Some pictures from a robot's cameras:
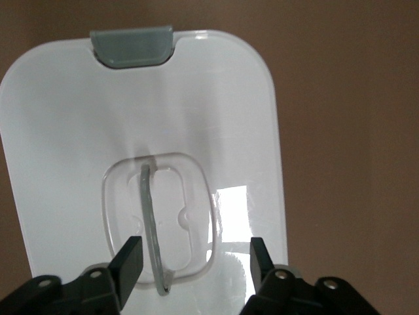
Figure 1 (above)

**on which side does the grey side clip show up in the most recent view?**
Left.

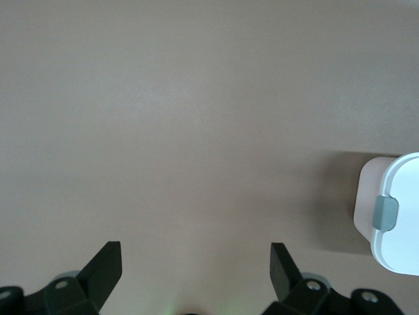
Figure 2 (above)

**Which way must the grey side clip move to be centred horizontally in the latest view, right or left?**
Left.

